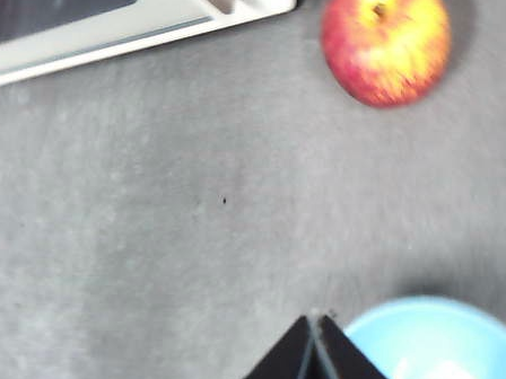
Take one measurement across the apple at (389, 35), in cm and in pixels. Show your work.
Actual size: about 7.3 cm
Opposite edges: (326, 57), (449, 16)
Apparent size = sqrt((449 - 326)^2 + (57 - 16)^2) = 130 px
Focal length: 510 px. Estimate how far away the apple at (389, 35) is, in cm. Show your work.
Distance = focal length * actual size / apparent size = 510 * 7.3 / 130 = 28.6 cm
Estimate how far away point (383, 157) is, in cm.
33.6
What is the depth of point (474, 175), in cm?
30.9
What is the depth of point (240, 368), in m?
0.346
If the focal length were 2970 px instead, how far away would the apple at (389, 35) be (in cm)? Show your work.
Distance = focal length * actual size / apparent size = 2970 * 7.3 / 130 = 166.8 cm
